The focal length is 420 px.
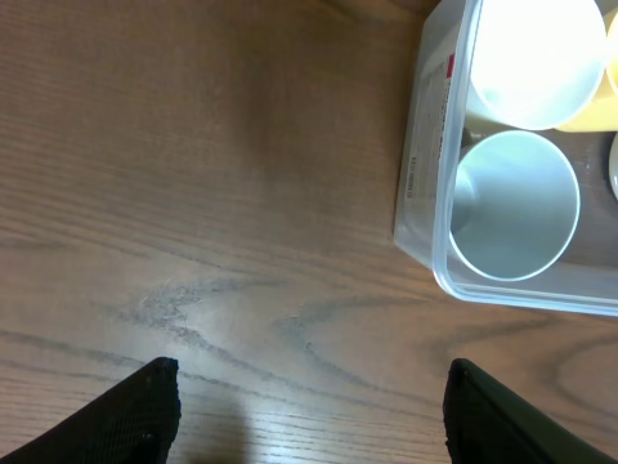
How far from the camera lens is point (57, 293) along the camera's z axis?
271mm

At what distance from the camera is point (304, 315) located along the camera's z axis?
29.7 centimetres

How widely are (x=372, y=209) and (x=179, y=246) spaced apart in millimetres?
135

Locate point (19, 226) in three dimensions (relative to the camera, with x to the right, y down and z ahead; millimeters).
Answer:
(-184, -4, 263)

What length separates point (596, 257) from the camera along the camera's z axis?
12.72 inches

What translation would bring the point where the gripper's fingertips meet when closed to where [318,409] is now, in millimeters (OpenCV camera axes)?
(9, 96, 210)

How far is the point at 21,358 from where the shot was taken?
272 millimetres

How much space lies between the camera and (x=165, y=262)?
0.914 ft

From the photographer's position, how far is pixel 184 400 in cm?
29.1

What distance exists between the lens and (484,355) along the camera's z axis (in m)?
0.320

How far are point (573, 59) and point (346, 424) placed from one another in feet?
0.898

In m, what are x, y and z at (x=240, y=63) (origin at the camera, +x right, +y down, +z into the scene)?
(-0.045, -0.110, 0.272)

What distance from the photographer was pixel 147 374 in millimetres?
82

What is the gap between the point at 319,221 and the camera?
291 millimetres

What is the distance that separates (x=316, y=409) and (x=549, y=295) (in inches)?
6.97

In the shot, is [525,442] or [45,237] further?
[45,237]

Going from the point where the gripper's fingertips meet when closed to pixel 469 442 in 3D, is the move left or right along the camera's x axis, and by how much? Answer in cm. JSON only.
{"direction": "right", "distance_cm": 3.3}

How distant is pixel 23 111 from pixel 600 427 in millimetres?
488

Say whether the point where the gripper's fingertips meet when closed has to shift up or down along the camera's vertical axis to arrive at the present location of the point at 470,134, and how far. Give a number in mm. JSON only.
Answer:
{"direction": "up", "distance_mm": 89}

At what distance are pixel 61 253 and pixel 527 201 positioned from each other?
0.959 ft

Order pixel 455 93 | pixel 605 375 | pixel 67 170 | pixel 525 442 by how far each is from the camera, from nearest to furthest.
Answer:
pixel 525 442 → pixel 455 93 → pixel 67 170 → pixel 605 375

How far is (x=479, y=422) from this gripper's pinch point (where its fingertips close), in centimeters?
3.8

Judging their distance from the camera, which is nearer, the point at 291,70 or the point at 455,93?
the point at 455,93

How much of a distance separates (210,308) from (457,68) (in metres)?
0.209

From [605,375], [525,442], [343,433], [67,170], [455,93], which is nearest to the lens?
[525,442]

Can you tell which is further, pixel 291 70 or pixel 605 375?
pixel 605 375

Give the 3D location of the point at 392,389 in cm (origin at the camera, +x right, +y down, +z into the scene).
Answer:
(6.2, 11.8, 31.2)
